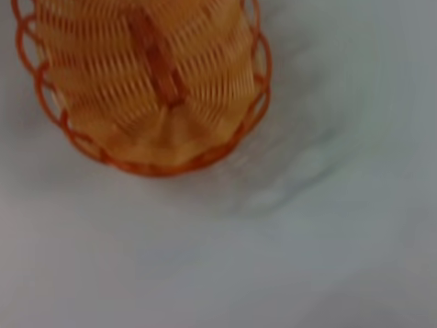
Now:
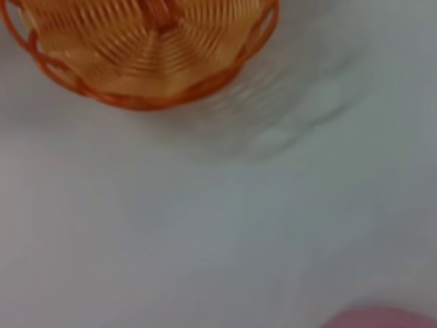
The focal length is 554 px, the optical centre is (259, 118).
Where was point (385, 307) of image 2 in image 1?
out of view
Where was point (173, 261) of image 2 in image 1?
[179, 310]
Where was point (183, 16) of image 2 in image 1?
[189, 94]
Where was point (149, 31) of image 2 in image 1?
[160, 107]
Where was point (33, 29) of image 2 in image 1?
[64, 109]
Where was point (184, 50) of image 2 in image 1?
[190, 123]
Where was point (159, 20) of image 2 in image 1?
[168, 97]
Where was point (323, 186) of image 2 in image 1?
[310, 242]
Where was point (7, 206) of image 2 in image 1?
[35, 261]
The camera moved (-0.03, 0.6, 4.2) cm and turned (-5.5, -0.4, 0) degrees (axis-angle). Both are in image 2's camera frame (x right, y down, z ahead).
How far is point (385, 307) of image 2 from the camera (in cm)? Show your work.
In image 1: out of view, so can't triangulate
Depth by eye: about 22.3 cm
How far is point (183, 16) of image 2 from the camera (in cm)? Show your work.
In image 1: (189, 94)
Lens distortion: small
Corrected for the turn = (189, 94) rotated by (5.5, 0.4, 0) degrees = (192, 40)
Parallax in y = 40 - 16 = 24 px
Pixels from centre = 40 - 118 = -78 px
Depth = (focal length * move down - pixels from centre * move ahead) / parallax = (554 * 0.6 - (-78) * 4.2) / 24 = (332.4 - (-327.6)) / 24 = 660 / 24 = 27.5 cm
